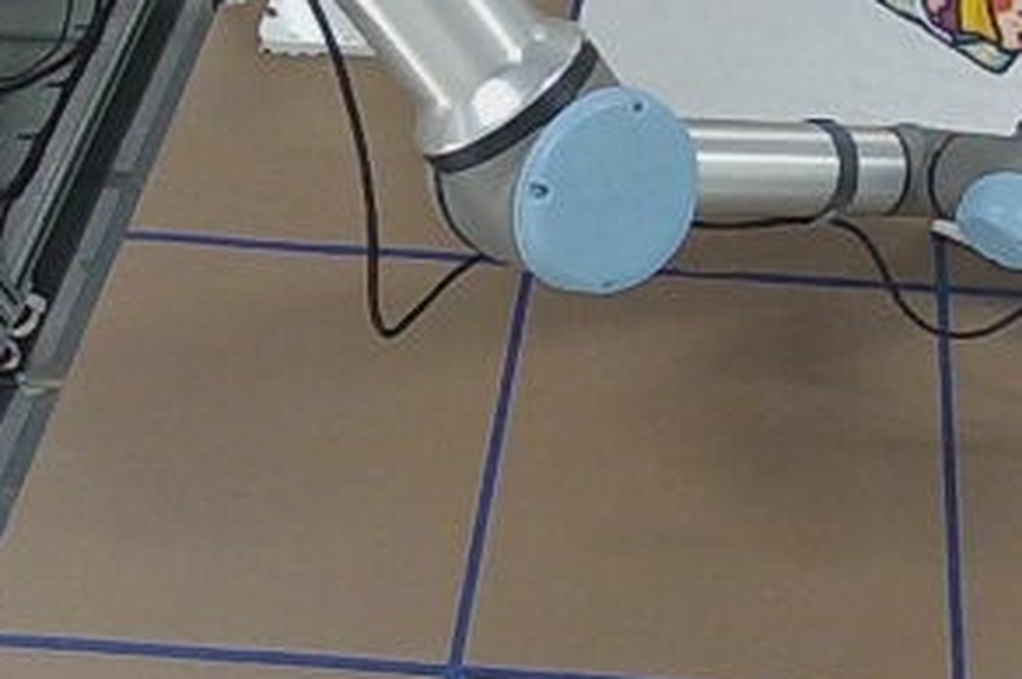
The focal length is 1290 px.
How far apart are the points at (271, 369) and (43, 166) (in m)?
1.360
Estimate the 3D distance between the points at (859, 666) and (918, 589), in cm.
8.4
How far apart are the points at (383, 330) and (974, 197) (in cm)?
56.2
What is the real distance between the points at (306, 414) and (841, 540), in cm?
48.6
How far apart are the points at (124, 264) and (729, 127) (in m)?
0.648
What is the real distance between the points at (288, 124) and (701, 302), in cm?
49.2
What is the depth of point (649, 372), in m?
1.179
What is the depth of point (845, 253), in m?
1.258
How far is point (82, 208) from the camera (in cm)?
236.0
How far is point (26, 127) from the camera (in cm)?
231.1
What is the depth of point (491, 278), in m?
1.242
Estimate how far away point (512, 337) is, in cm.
120.6
